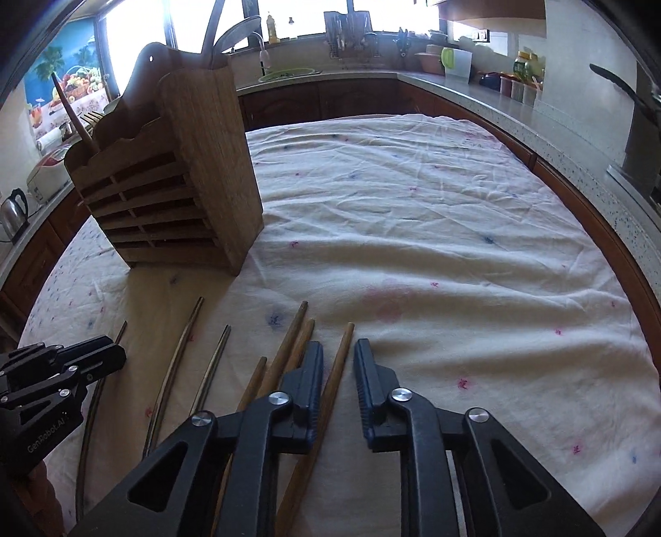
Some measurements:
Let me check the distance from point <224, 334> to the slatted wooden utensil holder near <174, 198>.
8.6 cm

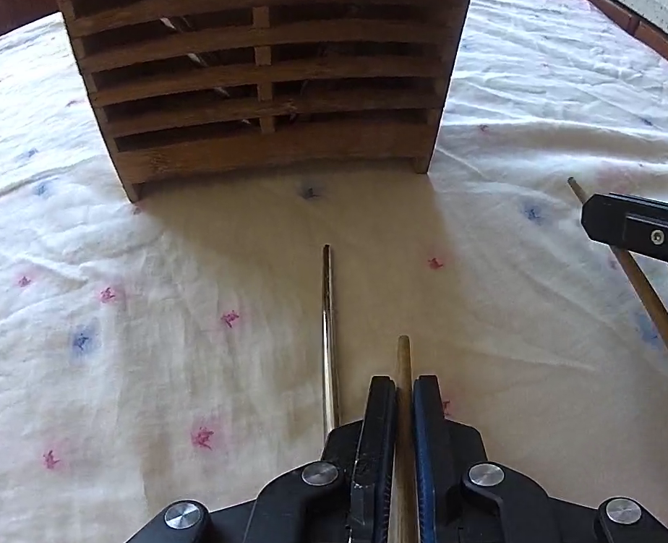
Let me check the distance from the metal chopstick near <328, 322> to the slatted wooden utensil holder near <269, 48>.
9.8 cm

